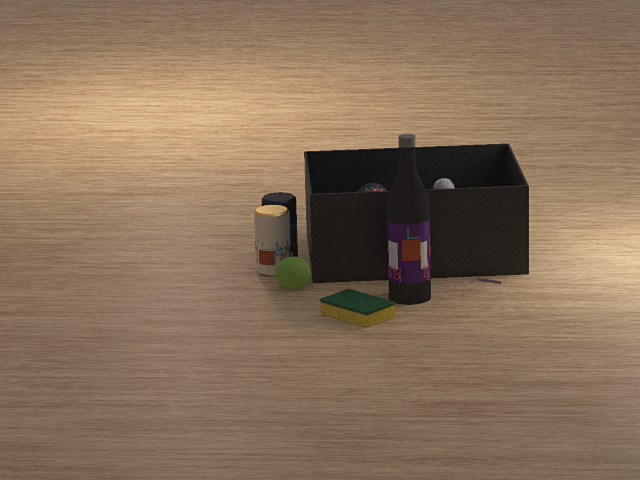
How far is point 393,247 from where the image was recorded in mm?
4068

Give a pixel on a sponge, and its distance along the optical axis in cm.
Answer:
(357,308), 398.7 cm

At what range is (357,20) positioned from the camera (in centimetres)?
640.4

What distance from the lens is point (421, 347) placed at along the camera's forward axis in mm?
3876

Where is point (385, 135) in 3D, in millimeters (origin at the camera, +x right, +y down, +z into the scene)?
(149, -237, 5208)

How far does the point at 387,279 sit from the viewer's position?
4222mm

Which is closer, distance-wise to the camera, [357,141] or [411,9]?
[357,141]

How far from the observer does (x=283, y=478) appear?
3.364m

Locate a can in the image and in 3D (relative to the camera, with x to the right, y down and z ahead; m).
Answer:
(271, 238), at (-0.090, -0.003, 4.234)

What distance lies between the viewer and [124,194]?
189.42 inches

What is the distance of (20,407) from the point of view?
3665mm

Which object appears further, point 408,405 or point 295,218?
point 295,218

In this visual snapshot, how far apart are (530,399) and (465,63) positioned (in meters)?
2.340

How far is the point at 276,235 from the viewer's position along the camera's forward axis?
13.890ft

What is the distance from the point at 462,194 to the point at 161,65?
192.4 centimetres

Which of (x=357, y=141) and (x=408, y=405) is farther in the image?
(x=357, y=141)

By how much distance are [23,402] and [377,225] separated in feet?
2.697

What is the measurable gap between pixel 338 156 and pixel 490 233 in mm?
403

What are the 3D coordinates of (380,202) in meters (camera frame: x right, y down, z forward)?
(0.110, -0.068, 4.177)
